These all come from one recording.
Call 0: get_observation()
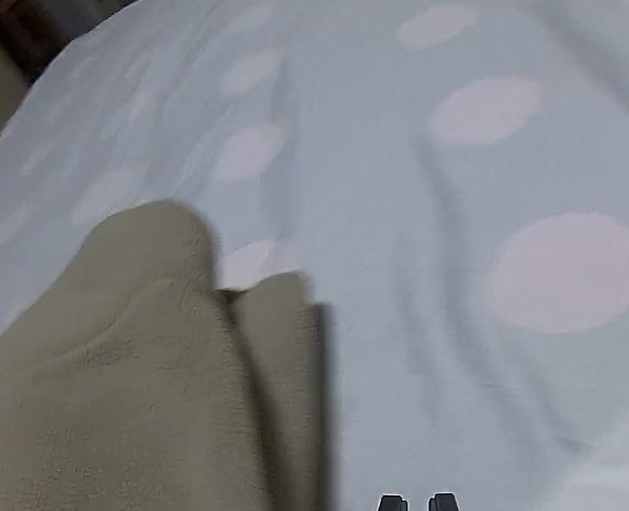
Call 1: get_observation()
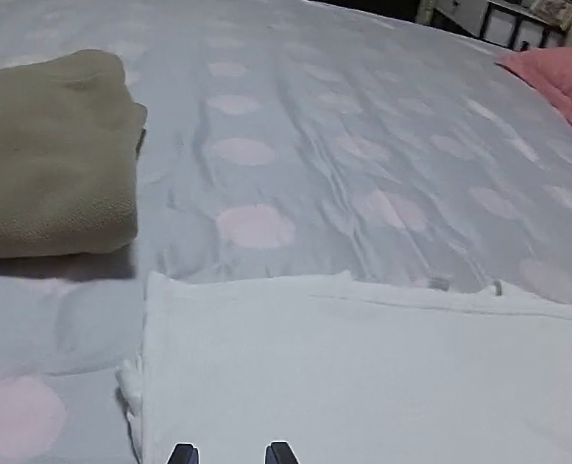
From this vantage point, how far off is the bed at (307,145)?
I'd estimate 668 millimeters.

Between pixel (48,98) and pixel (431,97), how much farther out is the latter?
Roughly 496 millimeters farther from the camera.

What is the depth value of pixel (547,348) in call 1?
It's 449 millimeters away.

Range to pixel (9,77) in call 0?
About 2056 millimeters.

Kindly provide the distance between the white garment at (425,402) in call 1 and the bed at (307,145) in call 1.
Approximately 384 millimeters.

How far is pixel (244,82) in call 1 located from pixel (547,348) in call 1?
They're about 567 millimeters apart.

